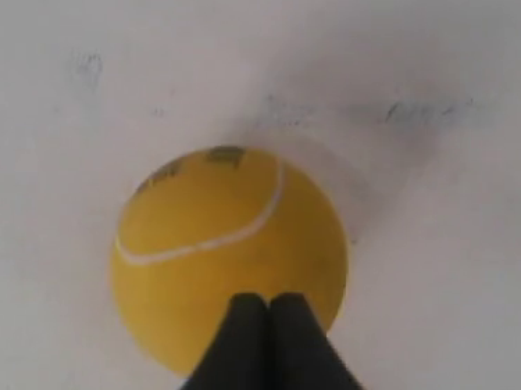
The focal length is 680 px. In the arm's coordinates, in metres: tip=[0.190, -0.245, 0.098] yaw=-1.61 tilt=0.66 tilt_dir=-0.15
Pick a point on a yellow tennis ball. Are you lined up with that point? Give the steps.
Yellow tennis ball: pixel (227, 221)
Where the gripper would land, going straight down: (238, 354)
Gap right in the image ≈ -0.006 m
Gap up in the image ≈ 0.027 m
Image right, in the arm's axes = (cos(yaw), sin(yaw)) = (cos(-1.61), sin(-1.61)) = (-0.039, -0.999)
Image up, in the arm's axes = (-sin(yaw), cos(yaw)) = (0.999, -0.039)
Move = gap right * image right + gap up * image up = -0.006 * (-0.039, -0.999) + 0.027 * (0.999, -0.039) = (0.027, 0.005) m
Target = tip + move = (0.190, -0.245) + (0.027, 0.005) = (0.217, -0.240) m
Length of the move = sqrt(0.027^2 + 0.005^2) = 0.027 m
Lined up (within 0.02 m)? 0.027 >= 0.02, so no
